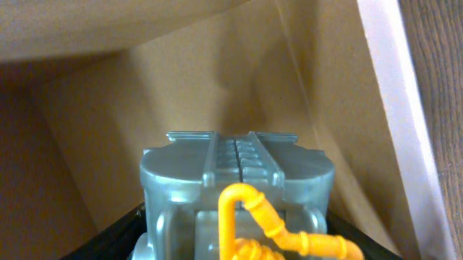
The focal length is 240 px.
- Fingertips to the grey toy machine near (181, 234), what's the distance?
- It's 1.3 inches.
